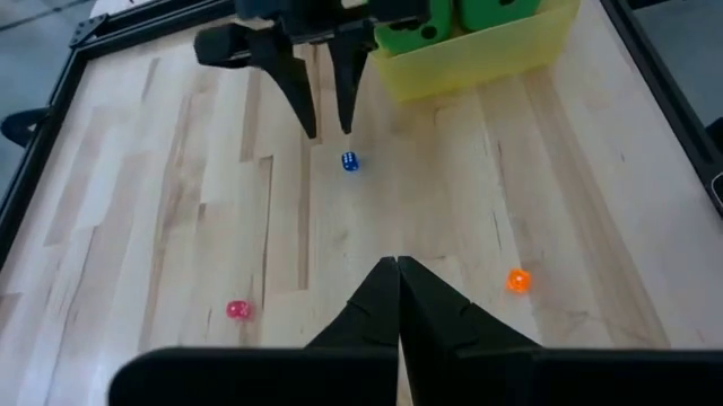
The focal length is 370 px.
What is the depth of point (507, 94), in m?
0.355
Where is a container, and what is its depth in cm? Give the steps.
Pixel: (501, 51)
Edges: (385, 81), (570, 24)
Apparent size = √((570 - 385)² + (81 - 24)²) = 194 px
True size ≈ 17.0 cm
Depth = focal length · true size / apparent size = 370 · 17.0 / 194 = 32.4 cm
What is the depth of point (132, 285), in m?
0.377
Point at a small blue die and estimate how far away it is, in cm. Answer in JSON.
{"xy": [350, 164], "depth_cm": 35.8}
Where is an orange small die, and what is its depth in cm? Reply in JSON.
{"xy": [517, 280], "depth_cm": 26.8}
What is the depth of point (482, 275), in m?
0.288
